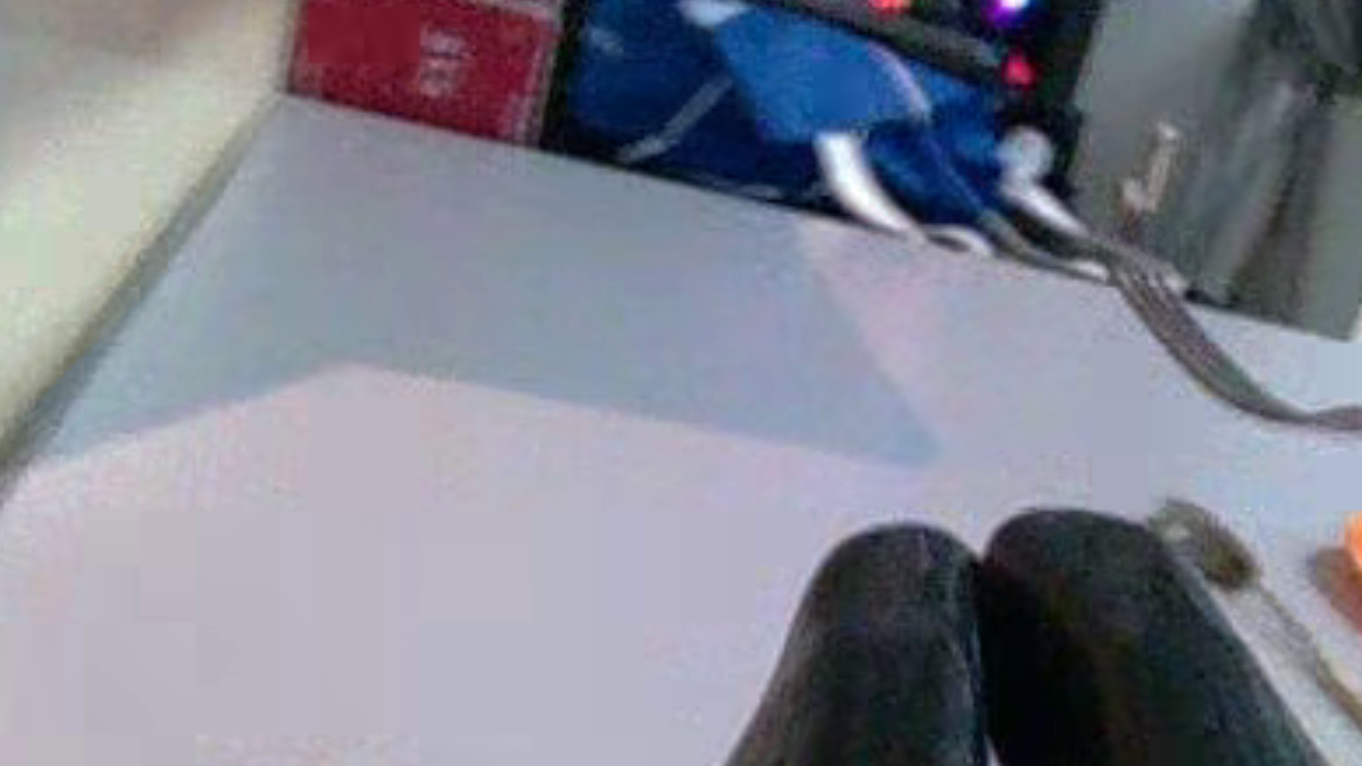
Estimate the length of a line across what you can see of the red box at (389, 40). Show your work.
Physical span ≈ 15.2 cm
Edges: (299, 20), (548, 76)
Span in pixels = sqrt((548 - 299)^2 + (76 - 20)^2) = 255 px
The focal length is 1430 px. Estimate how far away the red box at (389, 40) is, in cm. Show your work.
Distance = focal length * physical span / span in pixels = 1430 * 15.2 / 255 = 85.2 cm
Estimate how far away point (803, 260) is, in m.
0.858
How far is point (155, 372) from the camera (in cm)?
47.6
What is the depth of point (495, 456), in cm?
49.4
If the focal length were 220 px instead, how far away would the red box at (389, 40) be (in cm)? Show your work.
Distance = focal length * physical span / span in pixels = 220 * 15.2 / 255 = 13.1 cm
